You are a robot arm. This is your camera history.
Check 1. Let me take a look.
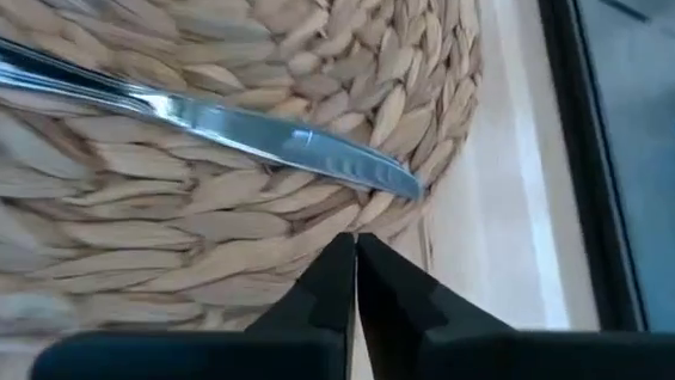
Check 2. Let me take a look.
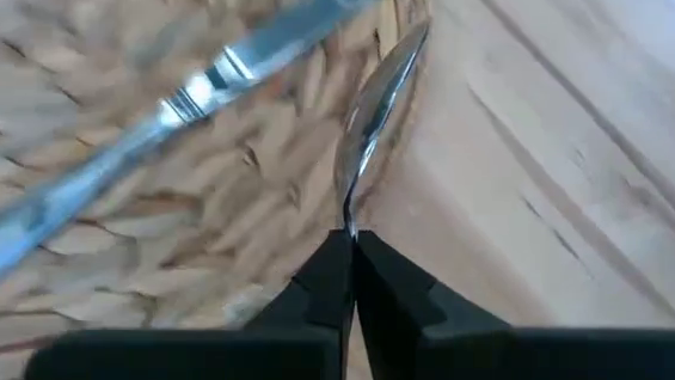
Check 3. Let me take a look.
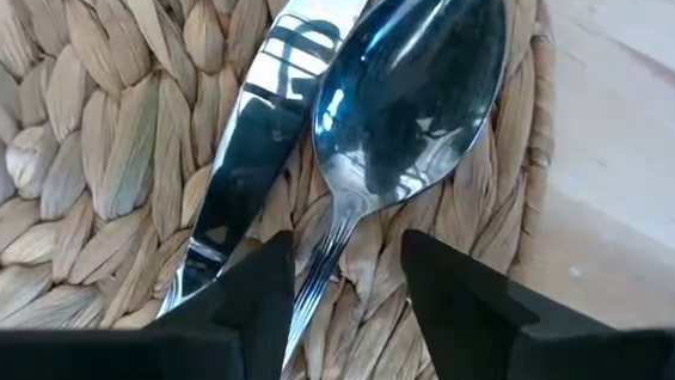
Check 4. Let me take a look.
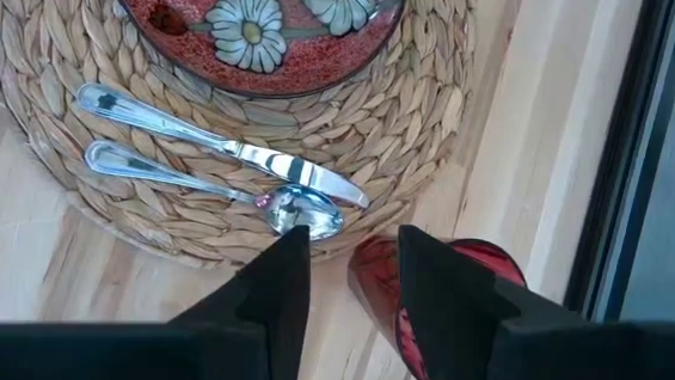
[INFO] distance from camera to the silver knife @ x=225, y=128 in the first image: 14 cm.
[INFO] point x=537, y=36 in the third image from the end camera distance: 19 cm.
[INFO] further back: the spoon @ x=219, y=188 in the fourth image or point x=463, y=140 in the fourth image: Point x=463, y=140 in the fourth image.
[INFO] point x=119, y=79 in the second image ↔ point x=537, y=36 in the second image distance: 19 cm.
